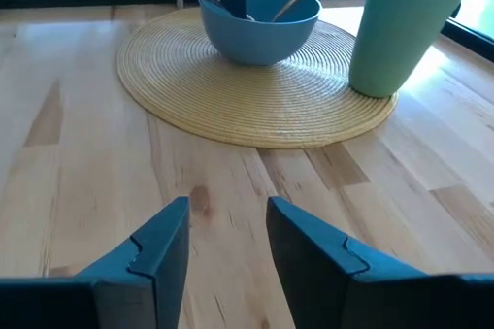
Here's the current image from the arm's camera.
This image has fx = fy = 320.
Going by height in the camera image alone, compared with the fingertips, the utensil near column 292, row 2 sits higher.
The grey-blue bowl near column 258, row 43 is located 0.286 m from the end effector's fingertips.
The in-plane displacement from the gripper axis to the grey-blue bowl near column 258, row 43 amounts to 0.051 m to the right and 0.050 m up.
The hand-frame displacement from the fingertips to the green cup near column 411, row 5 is 0.179 m to the right, 0.084 m up and 0.218 m forward.
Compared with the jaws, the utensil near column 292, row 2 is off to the right.
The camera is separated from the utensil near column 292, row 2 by 0.403 m.
